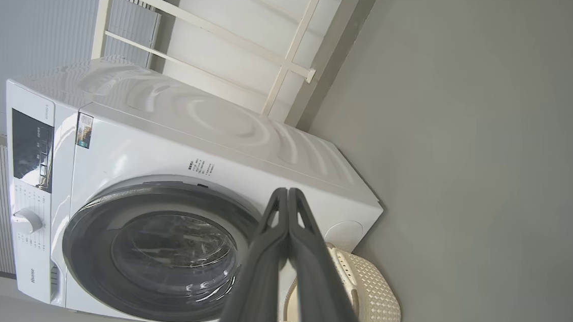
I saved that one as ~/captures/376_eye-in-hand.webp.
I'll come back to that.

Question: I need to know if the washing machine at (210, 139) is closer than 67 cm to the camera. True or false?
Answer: true

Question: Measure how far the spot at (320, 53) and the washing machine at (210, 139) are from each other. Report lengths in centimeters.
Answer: 88.3 cm

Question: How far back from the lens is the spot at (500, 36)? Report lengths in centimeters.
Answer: 46.3 cm

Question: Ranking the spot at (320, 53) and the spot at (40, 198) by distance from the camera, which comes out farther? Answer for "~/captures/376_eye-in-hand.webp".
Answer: the spot at (320, 53)

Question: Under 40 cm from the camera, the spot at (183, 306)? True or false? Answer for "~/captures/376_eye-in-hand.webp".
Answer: false

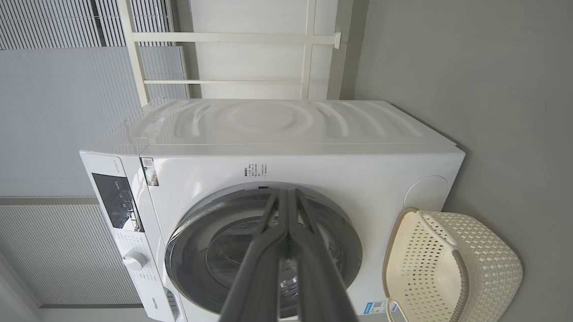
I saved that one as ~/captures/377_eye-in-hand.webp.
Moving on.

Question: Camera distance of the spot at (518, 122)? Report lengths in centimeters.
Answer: 40.9 cm

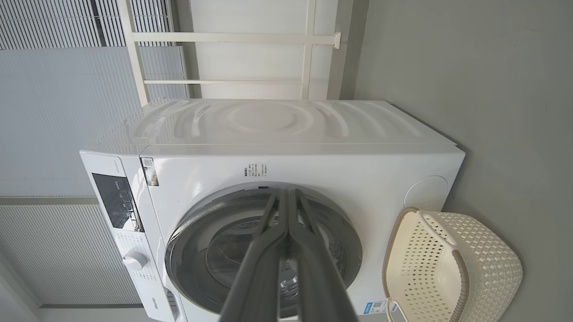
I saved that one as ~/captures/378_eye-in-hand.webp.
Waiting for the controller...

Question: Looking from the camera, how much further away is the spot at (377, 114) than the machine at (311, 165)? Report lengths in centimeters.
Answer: 17.9 cm

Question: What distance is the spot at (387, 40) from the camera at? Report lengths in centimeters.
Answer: 83.5 cm

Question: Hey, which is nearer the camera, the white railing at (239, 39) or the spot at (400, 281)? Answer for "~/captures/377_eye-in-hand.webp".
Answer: the spot at (400, 281)

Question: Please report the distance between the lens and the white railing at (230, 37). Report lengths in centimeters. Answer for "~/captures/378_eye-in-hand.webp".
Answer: 99.5 cm

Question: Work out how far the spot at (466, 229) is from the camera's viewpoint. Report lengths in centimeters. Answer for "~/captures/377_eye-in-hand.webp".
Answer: 44.4 cm

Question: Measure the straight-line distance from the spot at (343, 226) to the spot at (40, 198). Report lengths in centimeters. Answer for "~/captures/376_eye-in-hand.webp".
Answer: 63.0 cm

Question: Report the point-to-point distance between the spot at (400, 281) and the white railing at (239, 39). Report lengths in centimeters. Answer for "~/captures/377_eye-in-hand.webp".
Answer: 100.1 cm

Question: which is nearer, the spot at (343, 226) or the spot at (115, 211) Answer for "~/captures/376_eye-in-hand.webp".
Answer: the spot at (115, 211)

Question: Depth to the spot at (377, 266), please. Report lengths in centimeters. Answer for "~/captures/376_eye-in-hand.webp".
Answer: 58.2 cm

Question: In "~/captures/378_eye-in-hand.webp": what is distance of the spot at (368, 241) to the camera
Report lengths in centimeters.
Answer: 59.9 cm

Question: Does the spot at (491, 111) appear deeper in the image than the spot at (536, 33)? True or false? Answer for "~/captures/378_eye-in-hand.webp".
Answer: true

